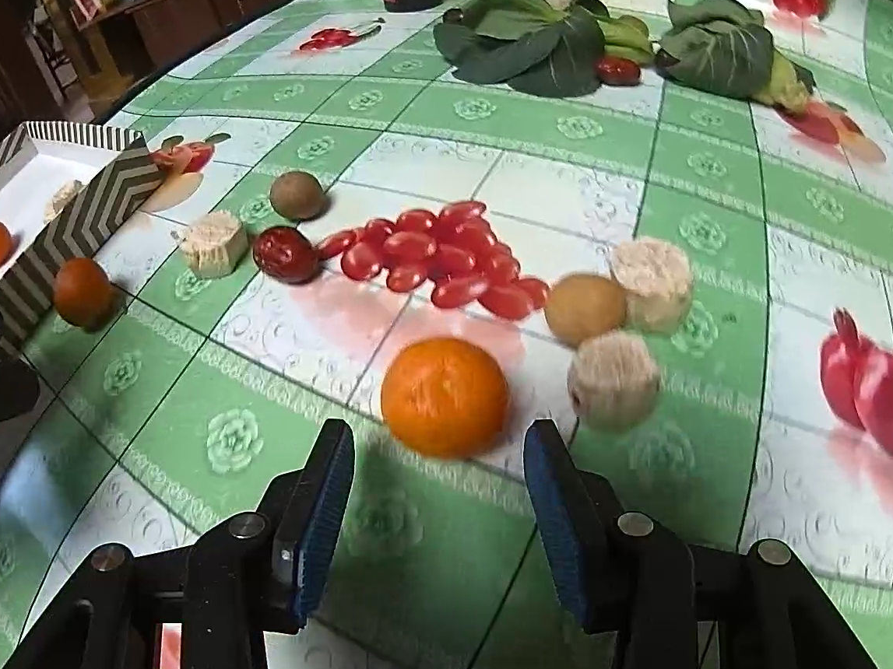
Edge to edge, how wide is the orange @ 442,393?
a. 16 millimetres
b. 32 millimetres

b

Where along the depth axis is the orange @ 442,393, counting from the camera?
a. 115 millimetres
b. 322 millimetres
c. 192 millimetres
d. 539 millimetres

a

